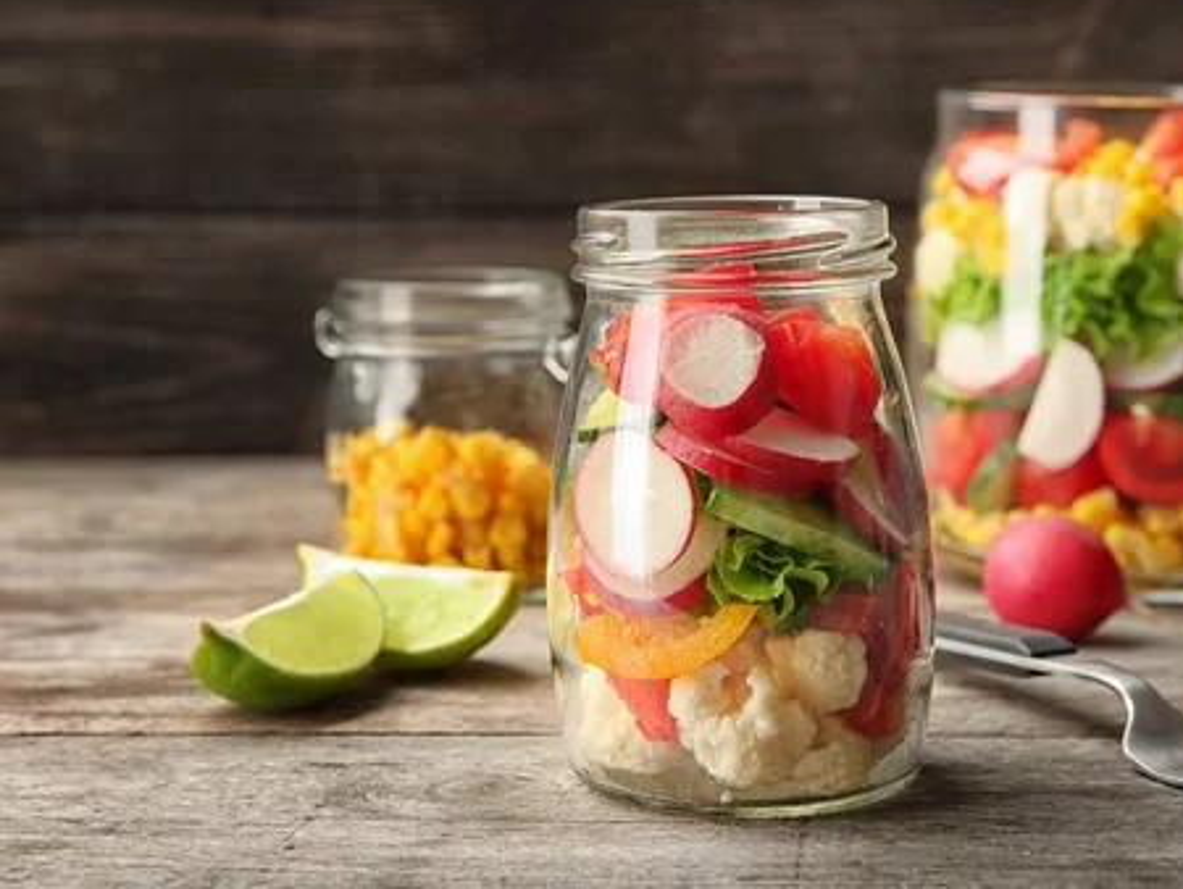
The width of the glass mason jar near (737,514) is 7.3 centimetres.
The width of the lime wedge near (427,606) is 2.4 centimetres.
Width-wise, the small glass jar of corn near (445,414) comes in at 6.0 centimetres.
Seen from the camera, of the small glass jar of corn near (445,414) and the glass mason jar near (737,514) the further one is the small glass jar of corn.
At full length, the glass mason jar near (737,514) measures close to 12.2 centimetres.
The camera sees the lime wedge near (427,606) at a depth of 76.6 centimetres.
